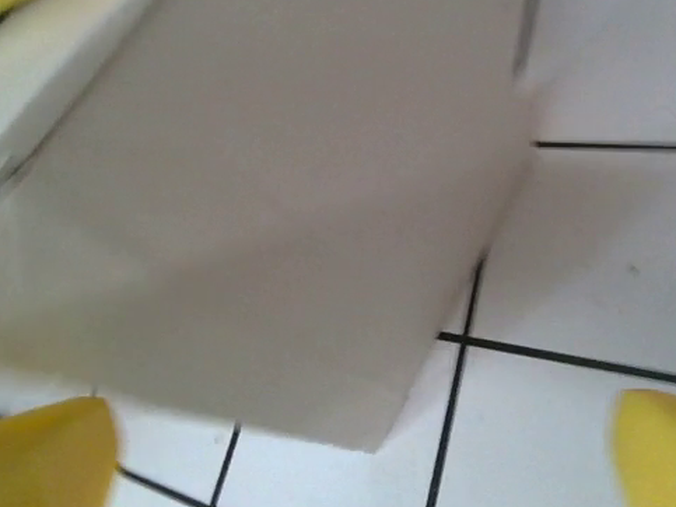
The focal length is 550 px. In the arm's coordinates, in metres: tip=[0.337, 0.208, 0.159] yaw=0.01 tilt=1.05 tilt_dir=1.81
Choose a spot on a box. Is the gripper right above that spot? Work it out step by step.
Box: pixel (265, 160)
Spot straight below the gripper: (510, 493)
Gap right in the image ≈ -0.018 m
Gap up in the image ≈ 0.055 m
Image right, in the arm's axes = (cos(yaw), sin(yaw)) = (cos(0.01), sin(0.01)) = (1.000, 0.010)
Image up, in the arm's axes = (-sin(yaw), cos(yaw)) = (-0.010, 1.000)
Move = gap right × image right + gap up × image up = -0.018 × (1.000, 0.010) + 0.055 × (-0.010, 1.000) = (-0.019, 0.055) m
New position = tip + move = (0.337, 0.208) + (-0.019, 0.055) = (0.318, 0.263) m
Length of the move = √((-0.019)² + 0.055²) = 0.058 m
Lined up (within 0.02 m)? 0.058 ≥ 0.02, so no
